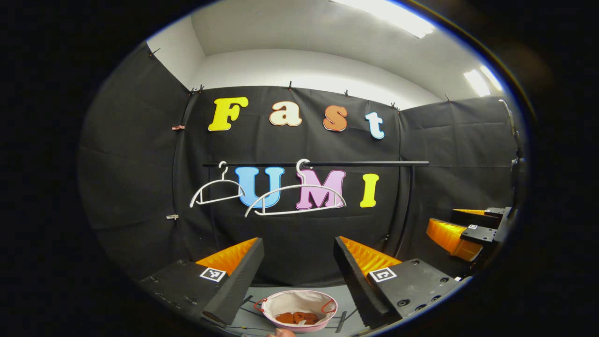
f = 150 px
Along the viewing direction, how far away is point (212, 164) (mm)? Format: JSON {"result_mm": 646}
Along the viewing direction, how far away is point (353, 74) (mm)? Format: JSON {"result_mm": 1387}
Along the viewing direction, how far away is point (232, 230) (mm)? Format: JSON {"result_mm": 935}
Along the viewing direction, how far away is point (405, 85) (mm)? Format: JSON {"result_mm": 1437}
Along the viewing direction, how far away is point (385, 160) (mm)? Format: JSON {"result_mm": 1115}
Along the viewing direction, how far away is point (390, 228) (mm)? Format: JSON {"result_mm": 1110}
